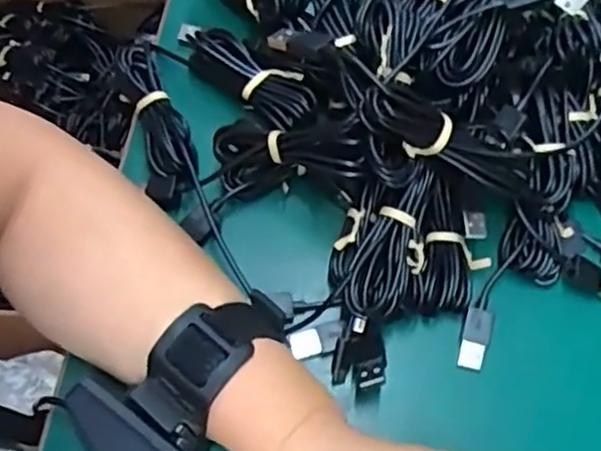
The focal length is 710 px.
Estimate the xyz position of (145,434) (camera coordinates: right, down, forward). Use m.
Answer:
(-0.063, 0.085, 0.292)

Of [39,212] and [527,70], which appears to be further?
[527,70]

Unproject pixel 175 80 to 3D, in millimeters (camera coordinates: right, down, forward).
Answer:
(-74, -86, 422)

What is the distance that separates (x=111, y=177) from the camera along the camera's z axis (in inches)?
13.35

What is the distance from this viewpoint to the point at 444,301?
357 mm

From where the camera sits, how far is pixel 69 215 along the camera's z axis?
0.32 m

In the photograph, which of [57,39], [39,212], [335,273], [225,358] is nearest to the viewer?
[225,358]

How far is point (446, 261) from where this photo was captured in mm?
371

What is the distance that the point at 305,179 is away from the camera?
1.300 feet

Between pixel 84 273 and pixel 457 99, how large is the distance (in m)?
0.20

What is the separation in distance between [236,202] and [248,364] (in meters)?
0.12

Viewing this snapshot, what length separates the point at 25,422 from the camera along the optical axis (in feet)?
1.35

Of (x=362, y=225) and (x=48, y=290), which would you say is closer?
(x=48, y=290)

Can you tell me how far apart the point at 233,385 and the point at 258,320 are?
0.109 feet

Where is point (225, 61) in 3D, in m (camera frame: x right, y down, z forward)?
(-0.042, -0.093, 0.398)

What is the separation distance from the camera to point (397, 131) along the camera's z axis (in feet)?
1.02

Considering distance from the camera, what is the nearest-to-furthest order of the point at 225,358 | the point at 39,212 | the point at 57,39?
the point at 225,358 < the point at 39,212 < the point at 57,39

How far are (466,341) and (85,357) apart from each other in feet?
0.61

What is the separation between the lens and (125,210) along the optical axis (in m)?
0.33

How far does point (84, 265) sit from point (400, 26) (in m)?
0.18

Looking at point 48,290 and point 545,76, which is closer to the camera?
point 48,290

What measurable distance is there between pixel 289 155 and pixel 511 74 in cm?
12.3

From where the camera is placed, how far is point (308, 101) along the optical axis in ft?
1.26
